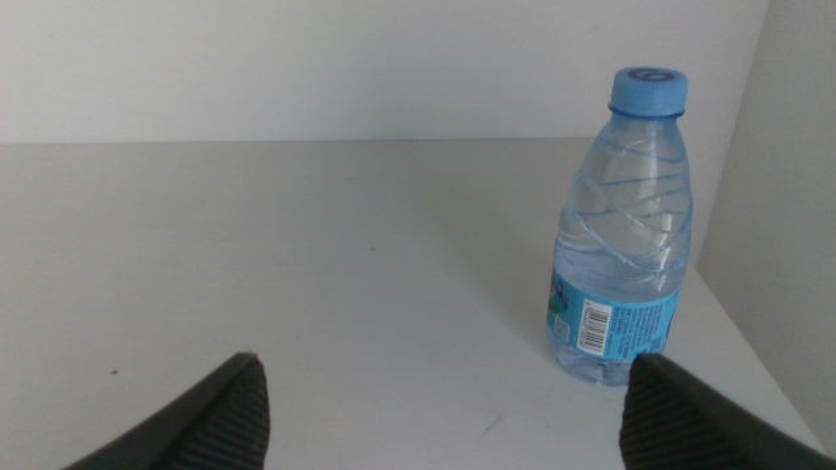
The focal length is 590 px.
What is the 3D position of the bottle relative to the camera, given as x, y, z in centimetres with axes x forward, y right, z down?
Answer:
(27.3, 9.9, 0.4)
